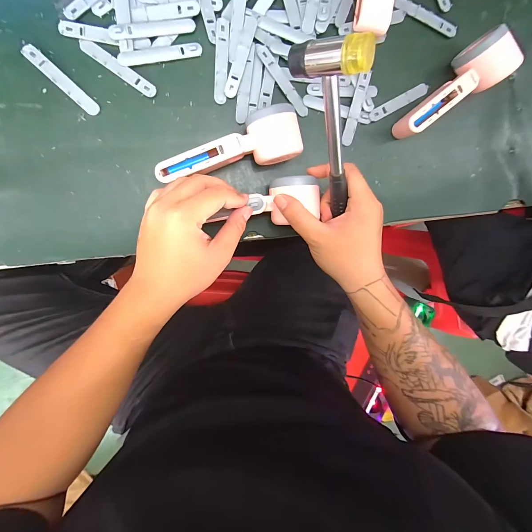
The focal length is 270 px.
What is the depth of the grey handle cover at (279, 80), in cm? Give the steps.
Edges: (259, 45), (305, 116)
Real span ≈ 10.5 cm
Apparent span = √((305 − 259)² + (116 − 45)²) = 85 px
Distance = focal length × real span ÷ apparent span = 270 × 10.5 ÷ 85 = 33.4 cm
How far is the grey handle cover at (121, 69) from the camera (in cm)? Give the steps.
Edges: (79, 40), (155, 95)
Real span ≈ 10.8 cm
Apparent span = √((155 − 79)² + (95 − 40)²) = 94 px
Distance = focal length × real span ÷ apparent span = 270 × 10.8 ÷ 94 = 31.0 cm
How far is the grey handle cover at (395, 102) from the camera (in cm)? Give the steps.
Edges: (369, 118), (428, 86)
Real span ≈ 8.8 cm
Apparent span = √((428 − 369)² + (118 − 86)²) = 67 px
Distance = focal length × real span ÷ apparent span = 270 × 8.8 ÷ 67 = 35.5 cm
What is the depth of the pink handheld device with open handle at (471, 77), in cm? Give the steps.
Edges: (392, 129), (519, 46)
Real span ≈ 19.0 cm
Apparent span = √((519 − 392)² + (129 − 46)²) = 152 px
Distance = focal length × real span ÷ apparent span = 270 × 19.0 ÷ 152 = 33.8 cm
